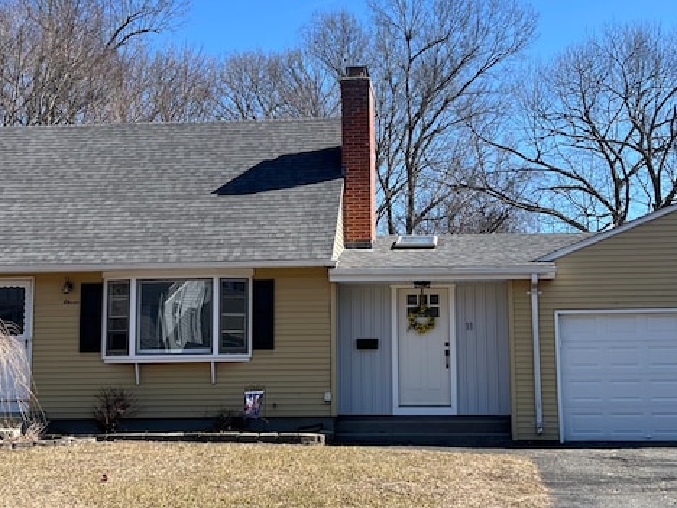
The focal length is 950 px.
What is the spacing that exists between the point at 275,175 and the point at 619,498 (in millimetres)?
9210

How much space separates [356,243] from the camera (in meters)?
16.3

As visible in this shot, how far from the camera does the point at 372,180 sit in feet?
54.6

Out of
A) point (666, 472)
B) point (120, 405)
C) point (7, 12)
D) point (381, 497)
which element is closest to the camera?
point (381, 497)

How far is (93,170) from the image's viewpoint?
17340 millimetres

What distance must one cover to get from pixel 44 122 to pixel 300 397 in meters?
18.2

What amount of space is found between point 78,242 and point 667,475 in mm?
9228

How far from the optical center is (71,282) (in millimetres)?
14804

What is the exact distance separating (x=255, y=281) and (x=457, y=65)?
67.1 ft

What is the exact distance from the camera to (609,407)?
46.8 ft

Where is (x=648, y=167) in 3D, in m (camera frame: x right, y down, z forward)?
(11.10, -3.10, 33.93)

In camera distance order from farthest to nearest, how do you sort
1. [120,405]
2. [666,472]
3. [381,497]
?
[120,405], [666,472], [381,497]

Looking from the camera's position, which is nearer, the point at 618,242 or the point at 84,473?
the point at 84,473

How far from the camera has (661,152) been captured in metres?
33.7

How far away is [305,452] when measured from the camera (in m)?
11.8

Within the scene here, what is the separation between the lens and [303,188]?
16148 mm

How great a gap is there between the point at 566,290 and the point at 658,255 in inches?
58.4

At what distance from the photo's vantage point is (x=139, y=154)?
58.3ft

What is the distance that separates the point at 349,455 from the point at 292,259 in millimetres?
3599

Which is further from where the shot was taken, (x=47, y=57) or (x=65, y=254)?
(x=47, y=57)

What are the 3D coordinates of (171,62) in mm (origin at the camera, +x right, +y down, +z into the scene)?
(-5861, -6703, 33467)

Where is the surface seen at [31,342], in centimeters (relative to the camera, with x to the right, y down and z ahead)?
(-478, 137, 1486)
